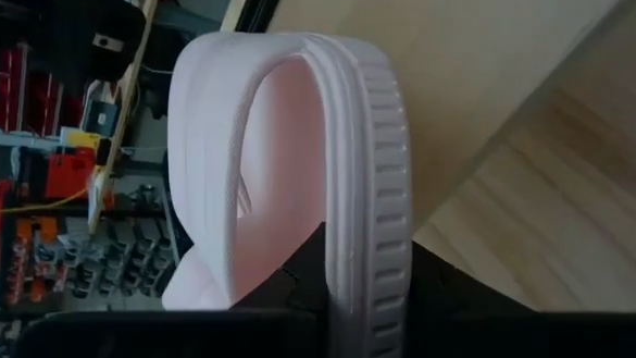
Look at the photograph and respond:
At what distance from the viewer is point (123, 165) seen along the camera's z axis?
2584mm

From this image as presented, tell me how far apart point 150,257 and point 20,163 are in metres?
1.090

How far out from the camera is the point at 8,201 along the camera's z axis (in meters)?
2.261

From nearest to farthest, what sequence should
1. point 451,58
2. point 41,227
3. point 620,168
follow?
point 451,58
point 620,168
point 41,227

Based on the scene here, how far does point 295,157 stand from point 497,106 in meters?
0.079

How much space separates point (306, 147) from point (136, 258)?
3084 millimetres

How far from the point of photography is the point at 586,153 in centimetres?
22.5

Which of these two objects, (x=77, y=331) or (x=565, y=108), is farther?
(x=565, y=108)

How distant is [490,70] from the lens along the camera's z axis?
13.0 cm

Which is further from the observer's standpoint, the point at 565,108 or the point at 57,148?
the point at 57,148

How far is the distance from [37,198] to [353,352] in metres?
2.965

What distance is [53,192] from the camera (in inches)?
92.37

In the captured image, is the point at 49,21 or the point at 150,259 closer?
the point at 49,21

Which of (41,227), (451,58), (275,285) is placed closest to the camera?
(275,285)

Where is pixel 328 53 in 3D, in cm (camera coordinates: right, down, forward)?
(0.3, -2.9, 8.2)

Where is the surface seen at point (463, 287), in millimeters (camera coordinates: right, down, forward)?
(27, 20, 65)

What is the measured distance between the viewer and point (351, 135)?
0.072 m

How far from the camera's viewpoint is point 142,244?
107.25 inches

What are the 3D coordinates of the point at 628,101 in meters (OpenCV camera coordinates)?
(0.191, -0.047, 0.210)

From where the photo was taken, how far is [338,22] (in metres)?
0.204

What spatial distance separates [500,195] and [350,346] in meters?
0.239

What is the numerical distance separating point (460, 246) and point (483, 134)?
0.182 m

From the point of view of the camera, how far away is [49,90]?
12.663ft
